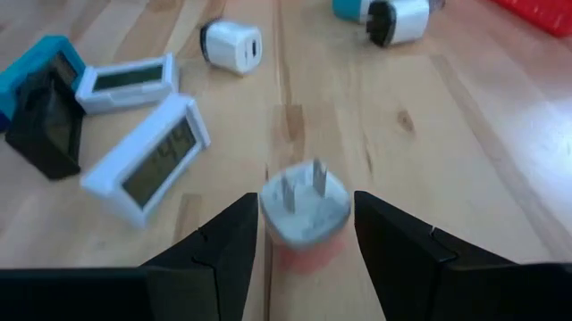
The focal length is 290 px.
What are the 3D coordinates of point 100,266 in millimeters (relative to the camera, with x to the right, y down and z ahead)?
(-83, 49, 131)

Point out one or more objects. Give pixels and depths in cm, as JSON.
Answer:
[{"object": "small white plug", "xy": [304, 207], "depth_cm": 9.6}, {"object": "white cube", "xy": [231, 45], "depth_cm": 19.5}]

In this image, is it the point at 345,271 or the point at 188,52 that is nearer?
the point at 345,271

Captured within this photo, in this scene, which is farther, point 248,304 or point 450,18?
point 450,18

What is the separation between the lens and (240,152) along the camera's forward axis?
169 mm

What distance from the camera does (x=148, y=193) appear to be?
14.0 cm

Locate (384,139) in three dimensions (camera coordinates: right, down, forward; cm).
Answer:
(5.8, -1.1, 16.8)

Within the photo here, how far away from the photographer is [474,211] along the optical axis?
13.7 cm

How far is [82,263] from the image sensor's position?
5.21 inches

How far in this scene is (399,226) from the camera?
0.074m

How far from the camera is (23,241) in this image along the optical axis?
141 millimetres

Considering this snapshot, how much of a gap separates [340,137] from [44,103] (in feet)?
0.542

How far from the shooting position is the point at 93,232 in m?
0.142

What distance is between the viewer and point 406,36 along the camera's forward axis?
0.216 metres

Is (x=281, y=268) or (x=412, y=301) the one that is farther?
(x=281, y=268)

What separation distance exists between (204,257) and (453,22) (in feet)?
0.910

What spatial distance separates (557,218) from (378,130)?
0.091 m

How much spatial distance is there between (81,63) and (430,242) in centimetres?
24.8
